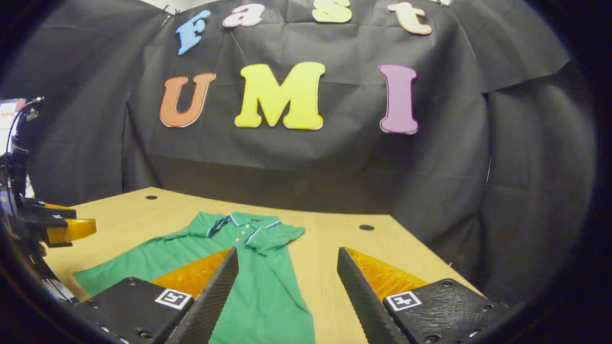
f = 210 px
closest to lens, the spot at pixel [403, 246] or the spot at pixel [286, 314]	the spot at pixel [286, 314]
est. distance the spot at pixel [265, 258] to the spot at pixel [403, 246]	0.384 m
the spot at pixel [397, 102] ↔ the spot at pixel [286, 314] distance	0.771 m
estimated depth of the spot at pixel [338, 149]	0.713 m
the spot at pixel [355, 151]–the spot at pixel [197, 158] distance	0.636 m
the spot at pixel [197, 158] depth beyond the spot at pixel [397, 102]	0.120 m
